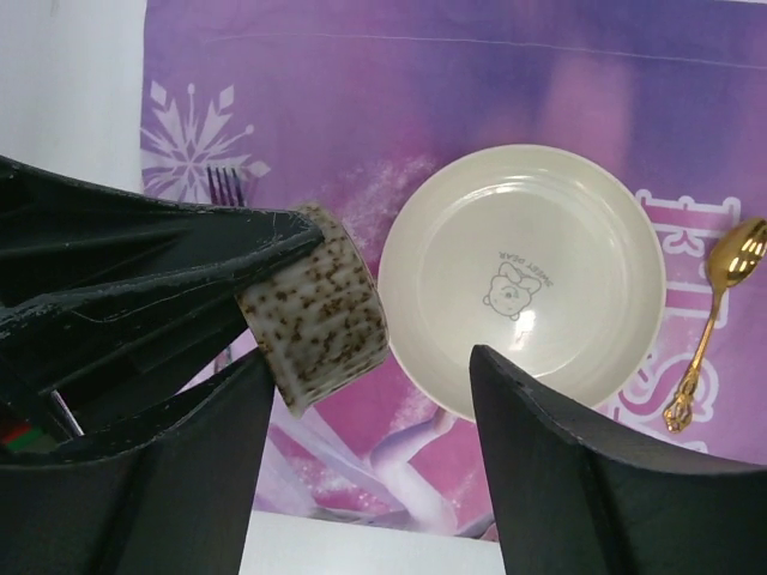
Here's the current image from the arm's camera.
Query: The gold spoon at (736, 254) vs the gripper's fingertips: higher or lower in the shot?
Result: In the shot, the gold spoon at (736, 254) appears higher than the gripper's fingertips.
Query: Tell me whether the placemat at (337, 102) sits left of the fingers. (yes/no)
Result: Yes
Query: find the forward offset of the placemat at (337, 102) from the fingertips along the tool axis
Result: 25.5 centimeters forward.
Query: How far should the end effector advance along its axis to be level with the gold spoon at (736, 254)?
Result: Estimated 14.8 centimeters.
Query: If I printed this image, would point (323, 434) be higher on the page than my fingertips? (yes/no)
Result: No.
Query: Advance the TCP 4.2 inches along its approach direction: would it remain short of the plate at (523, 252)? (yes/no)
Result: Yes
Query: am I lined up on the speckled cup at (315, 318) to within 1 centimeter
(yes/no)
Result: No
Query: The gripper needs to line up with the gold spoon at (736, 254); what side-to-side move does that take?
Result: About 25.2 centimeters right.
